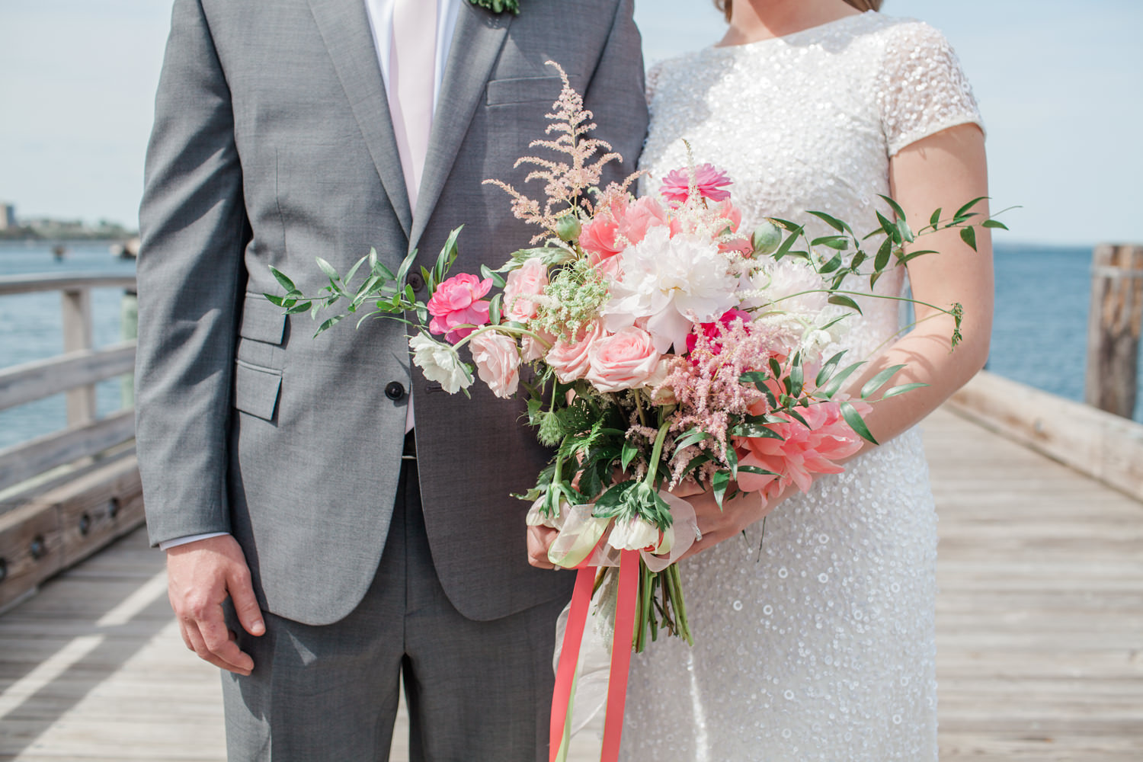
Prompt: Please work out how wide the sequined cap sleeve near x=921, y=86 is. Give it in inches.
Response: around 5.7 in

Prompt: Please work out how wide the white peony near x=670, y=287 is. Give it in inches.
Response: around 5.0 in

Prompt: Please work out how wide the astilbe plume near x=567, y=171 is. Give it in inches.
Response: around 4.7 in

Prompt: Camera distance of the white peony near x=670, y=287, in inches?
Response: around 39.3 in

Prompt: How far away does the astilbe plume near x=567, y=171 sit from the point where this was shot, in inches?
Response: around 43.0 in

